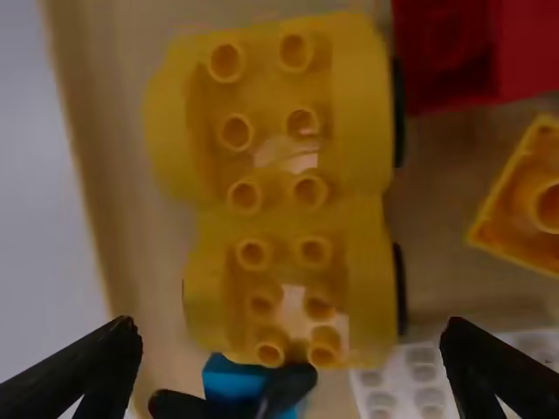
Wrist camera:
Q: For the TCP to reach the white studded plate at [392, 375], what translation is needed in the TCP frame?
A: right by 1.4 in / down by 1.1 in / forward by 0.4 in
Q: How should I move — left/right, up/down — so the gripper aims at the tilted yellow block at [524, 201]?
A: right by 2.2 in / up by 1.6 in
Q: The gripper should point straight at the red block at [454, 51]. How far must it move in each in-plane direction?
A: right by 1.4 in / up by 2.8 in
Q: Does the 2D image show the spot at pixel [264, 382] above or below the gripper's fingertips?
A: below
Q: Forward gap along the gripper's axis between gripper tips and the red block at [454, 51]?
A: 0.4 in
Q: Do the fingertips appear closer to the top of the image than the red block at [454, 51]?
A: no
